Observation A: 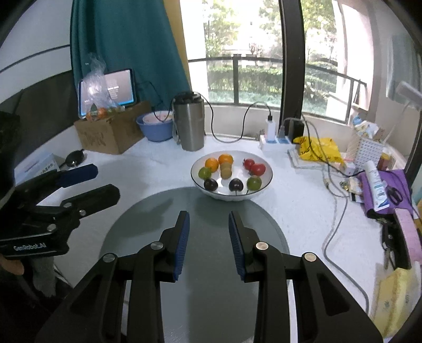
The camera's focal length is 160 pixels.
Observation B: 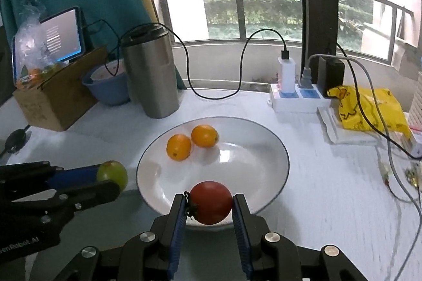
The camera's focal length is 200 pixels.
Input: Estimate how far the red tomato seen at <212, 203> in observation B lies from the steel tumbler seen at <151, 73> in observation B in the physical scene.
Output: Estimated: 10.6 inches.
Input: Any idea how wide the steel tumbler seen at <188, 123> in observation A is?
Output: 3.6 inches or so.
